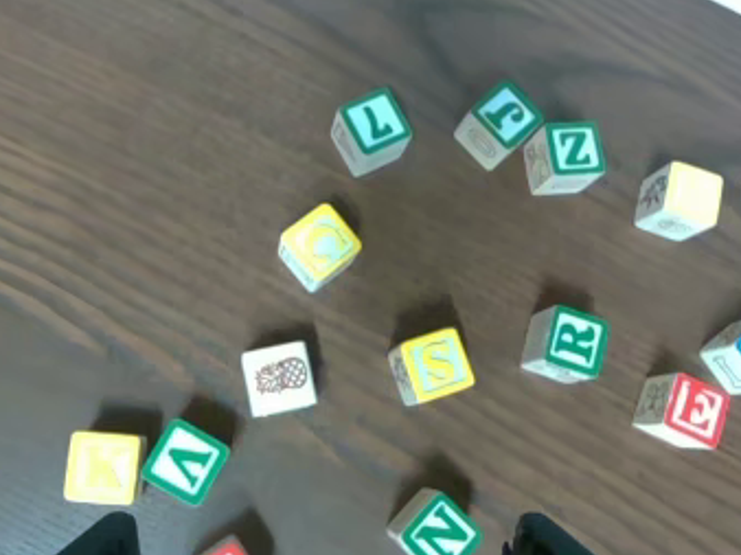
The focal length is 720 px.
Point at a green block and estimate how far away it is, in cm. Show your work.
Position in the image: (185, 466)
Edges: (168, 493), (203, 432)
Span in the image = √((203 - 168)² + (493 - 432)²) = 70 px
Actual span ≈ 3.1 cm
Depth = focal length × actual span / span in the image = 720 × 3.1 / 70 = 31.9 cm
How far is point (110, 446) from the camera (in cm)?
31.9
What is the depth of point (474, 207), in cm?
39.4
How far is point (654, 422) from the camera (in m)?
0.359
